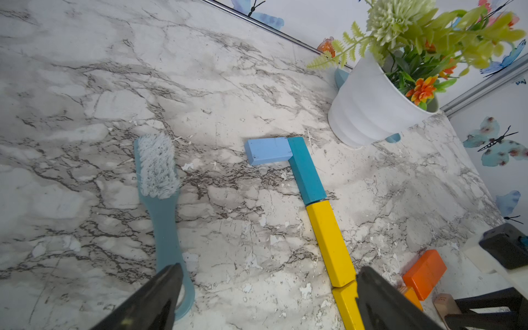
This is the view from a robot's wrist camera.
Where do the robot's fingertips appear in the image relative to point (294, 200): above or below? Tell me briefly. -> In the image, the robot's fingertips are below point (294, 200).
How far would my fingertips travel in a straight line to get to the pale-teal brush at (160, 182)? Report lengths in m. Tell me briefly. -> 0.135 m, roughly.
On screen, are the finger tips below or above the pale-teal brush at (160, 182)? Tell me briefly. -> In the shot, the finger tips are below the pale-teal brush at (160, 182).
